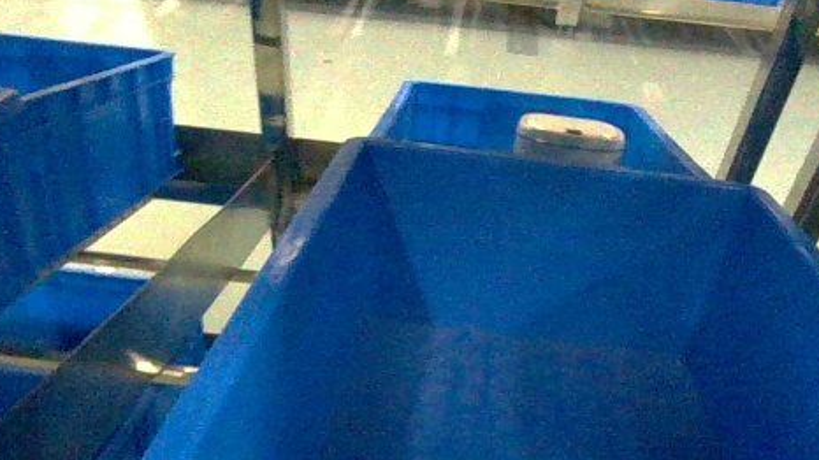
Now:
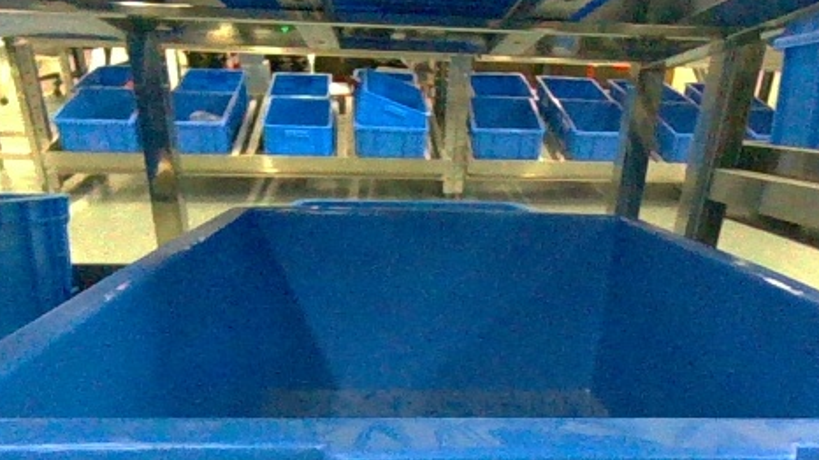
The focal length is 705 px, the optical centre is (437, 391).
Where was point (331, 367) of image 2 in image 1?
[428, 304]
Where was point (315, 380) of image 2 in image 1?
[411, 312]
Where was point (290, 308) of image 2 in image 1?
[394, 243]
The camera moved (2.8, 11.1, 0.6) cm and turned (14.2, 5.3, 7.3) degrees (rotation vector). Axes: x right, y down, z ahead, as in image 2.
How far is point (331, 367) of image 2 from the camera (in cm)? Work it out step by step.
Same point in image 1: (428, 304)
Lens distortion: small
Without the rotation = (428, 304) rotated by (-14.2, -5.3, -7.3) degrees = (362, 485)
Shift in y = 485 - 367 = 118 px
Pixels from centre = 485 - 391 = 94 px
Depth = (focal length * move down - pixels from centre * move ahead) / shift = (705 * 11.1 - 94 * 0.6) / 118 = (7825.5 - 56.4) / 118 = 7769.1 / 118 = 65.8 cm
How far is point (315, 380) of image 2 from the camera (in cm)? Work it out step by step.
Same point in image 1: (411, 312)
Lens distortion: small
Without the rotation = (411, 312) rotated by (-14.2, -5.3, -7.3) degrees = (346, 496)
Shift in y = 496 - 380 = 116 px
Pixels from centre = 496 - 391 = 105 px
Depth = (focal length * move down - pixels from centre * move ahead) / shift = (705 * 11.1 - 105 * 0.6) / 116 = (7825.5 - 63) / 116 = 7762.5 / 116 = 66.9 cm
